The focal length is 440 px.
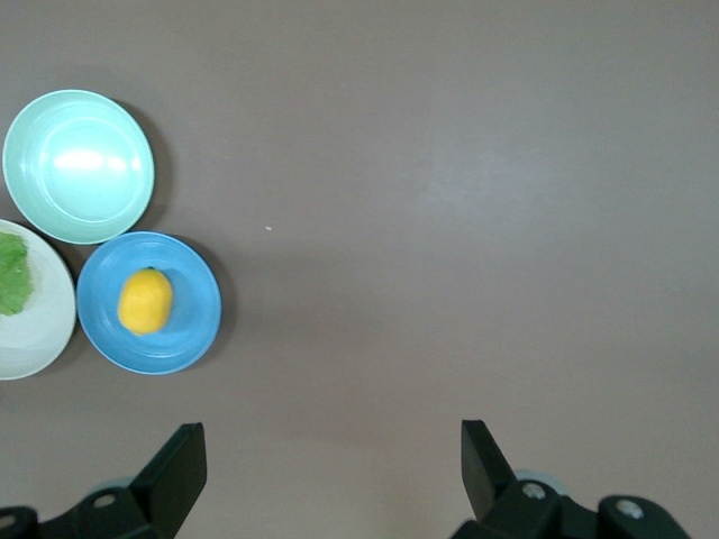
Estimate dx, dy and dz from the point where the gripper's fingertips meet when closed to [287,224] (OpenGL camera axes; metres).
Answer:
(-0.091, 0.123, -0.422)

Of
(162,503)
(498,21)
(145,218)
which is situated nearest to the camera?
(162,503)

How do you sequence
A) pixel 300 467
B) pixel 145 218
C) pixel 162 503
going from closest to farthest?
1. pixel 162 503
2. pixel 145 218
3. pixel 300 467

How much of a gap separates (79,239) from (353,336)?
388 millimetres

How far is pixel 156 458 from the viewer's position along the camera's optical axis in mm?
123

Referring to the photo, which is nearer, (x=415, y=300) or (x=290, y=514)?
(x=415, y=300)

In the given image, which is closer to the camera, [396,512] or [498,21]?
[498,21]

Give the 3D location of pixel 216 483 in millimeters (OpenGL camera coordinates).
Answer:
(-217, -316, -642)

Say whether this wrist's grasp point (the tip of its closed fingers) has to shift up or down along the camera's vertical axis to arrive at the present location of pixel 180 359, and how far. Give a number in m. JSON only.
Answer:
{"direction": "down", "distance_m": 0.062}

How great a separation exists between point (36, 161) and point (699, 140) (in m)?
0.862

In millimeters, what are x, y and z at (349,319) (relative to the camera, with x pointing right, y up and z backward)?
(-17, -66, -601)

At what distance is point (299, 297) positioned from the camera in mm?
599

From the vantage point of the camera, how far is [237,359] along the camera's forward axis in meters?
0.615

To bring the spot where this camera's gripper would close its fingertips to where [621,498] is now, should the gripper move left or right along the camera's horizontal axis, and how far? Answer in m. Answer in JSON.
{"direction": "right", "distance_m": 0.071}

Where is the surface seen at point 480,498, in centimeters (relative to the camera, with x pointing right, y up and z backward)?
(3.4, -6.5, -12.5)

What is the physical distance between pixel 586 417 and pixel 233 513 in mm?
537

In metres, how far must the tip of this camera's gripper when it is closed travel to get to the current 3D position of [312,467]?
0.526

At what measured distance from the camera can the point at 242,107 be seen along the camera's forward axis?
22.31 inches

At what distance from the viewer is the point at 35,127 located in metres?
0.553

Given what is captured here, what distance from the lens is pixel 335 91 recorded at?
1.837ft

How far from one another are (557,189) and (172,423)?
63.1 centimetres

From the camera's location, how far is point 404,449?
0.625m

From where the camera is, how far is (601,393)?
0.604m

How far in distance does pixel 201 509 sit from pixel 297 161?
1.749ft

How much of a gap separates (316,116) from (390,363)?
34.8 cm

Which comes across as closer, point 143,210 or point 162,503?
point 162,503

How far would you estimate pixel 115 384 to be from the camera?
0.626 metres
